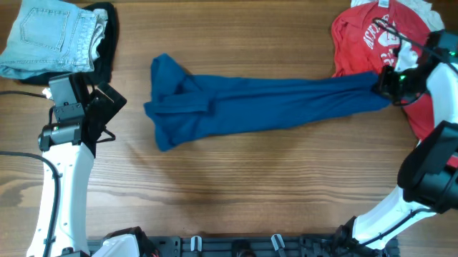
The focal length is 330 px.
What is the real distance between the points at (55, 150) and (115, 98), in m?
0.241
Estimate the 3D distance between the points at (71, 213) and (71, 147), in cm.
11.1
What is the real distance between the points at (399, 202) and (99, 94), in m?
0.609
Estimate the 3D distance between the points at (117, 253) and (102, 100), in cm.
31.5
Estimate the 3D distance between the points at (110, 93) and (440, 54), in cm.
66.2
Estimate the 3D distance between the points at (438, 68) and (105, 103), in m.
0.655
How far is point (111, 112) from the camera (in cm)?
70.7
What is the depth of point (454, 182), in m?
0.481
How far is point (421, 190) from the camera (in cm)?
49.4
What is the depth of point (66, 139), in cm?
51.3
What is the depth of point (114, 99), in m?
0.721
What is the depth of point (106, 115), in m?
0.706
